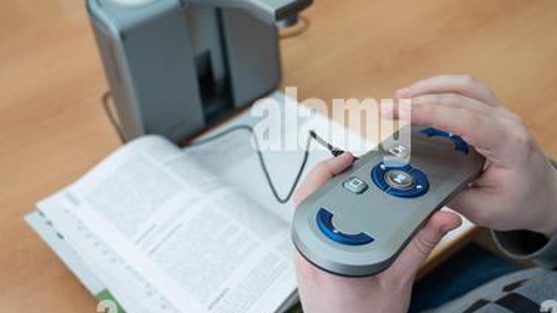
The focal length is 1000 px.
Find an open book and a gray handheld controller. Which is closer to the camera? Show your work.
Open book: pixel (186, 235), depth ≈ 105.7 cm
Gray handheld controller: pixel (383, 201), depth ≈ 82.4 cm
Depths: 82.4 < 105.7
Closer to the camera: gray handheld controller
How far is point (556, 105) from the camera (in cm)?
125.1
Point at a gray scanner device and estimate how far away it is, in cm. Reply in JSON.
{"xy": [189, 33], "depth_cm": 115.5}
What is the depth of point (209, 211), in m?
1.072
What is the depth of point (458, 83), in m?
0.936
